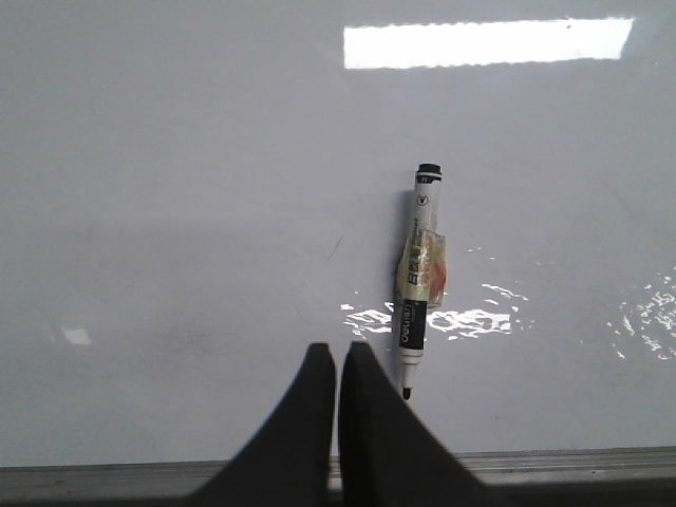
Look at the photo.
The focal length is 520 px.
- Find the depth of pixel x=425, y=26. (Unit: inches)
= 13.4
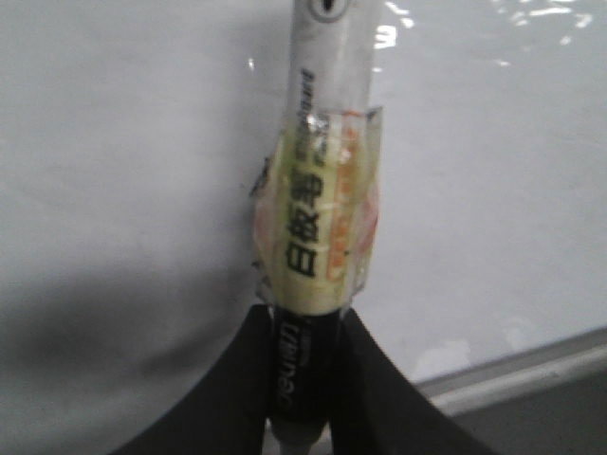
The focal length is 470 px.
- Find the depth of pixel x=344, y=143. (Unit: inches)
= 3.2
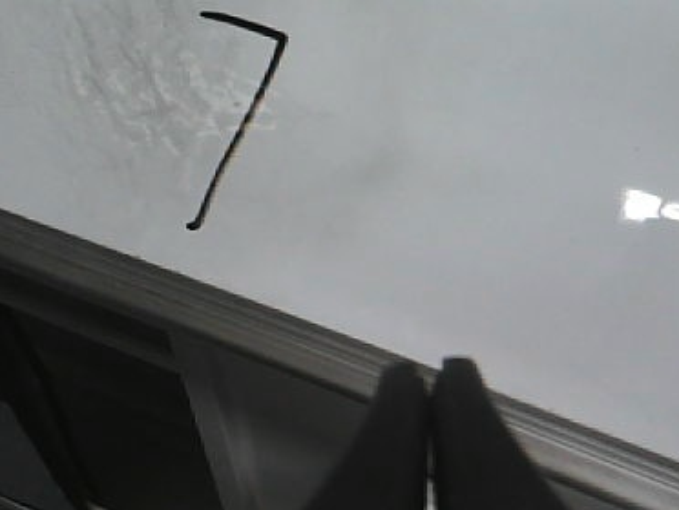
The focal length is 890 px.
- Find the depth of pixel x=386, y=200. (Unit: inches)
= 12.3
